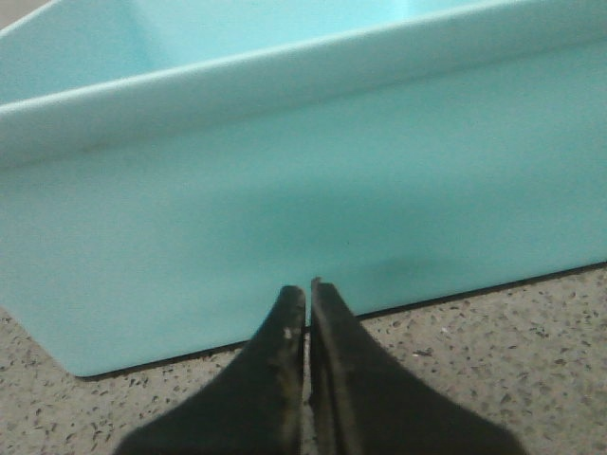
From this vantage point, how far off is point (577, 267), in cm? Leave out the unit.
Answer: 16.5
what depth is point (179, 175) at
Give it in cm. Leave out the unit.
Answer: 12.2
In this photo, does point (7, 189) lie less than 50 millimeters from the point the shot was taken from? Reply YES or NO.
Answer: NO
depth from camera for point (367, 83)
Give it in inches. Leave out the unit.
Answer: 4.5
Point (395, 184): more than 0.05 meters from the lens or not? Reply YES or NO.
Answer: YES
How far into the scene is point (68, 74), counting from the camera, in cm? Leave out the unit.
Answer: 23.7
